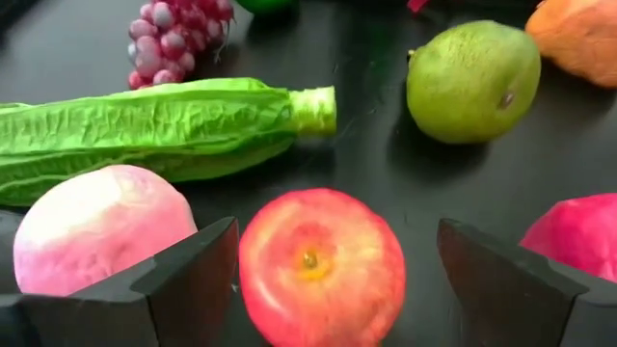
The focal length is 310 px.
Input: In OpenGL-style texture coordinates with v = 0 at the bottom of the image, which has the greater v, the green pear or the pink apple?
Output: the green pear
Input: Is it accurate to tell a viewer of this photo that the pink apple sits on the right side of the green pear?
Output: no
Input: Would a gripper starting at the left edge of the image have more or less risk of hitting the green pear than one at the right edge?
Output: less
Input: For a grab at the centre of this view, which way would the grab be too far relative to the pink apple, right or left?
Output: right
